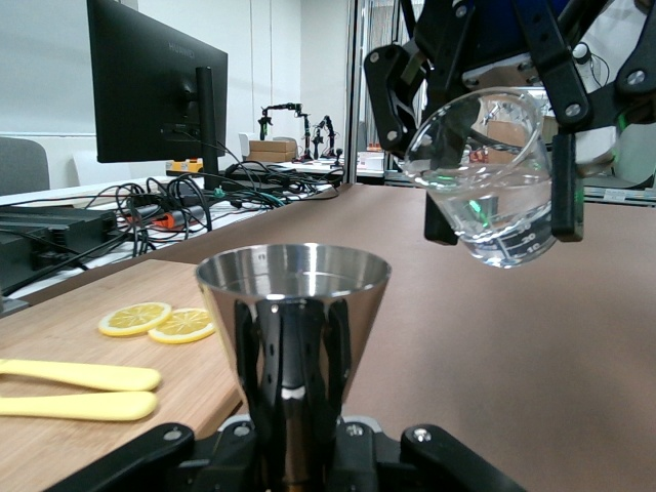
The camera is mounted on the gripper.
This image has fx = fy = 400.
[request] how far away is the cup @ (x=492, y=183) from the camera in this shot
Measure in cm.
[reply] 18.9 cm.
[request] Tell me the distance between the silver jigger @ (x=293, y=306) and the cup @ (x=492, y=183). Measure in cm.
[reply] 14.7 cm.
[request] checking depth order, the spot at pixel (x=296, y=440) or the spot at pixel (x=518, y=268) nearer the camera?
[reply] The spot at pixel (x=296, y=440).
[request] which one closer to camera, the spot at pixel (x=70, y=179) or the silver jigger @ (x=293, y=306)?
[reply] The silver jigger @ (x=293, y=306).
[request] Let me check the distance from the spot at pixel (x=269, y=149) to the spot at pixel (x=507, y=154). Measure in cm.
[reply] 265.0 cm.
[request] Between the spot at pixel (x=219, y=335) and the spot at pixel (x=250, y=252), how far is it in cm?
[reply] 3.1 cm.
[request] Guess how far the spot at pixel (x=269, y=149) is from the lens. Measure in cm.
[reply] 270.4 cm.
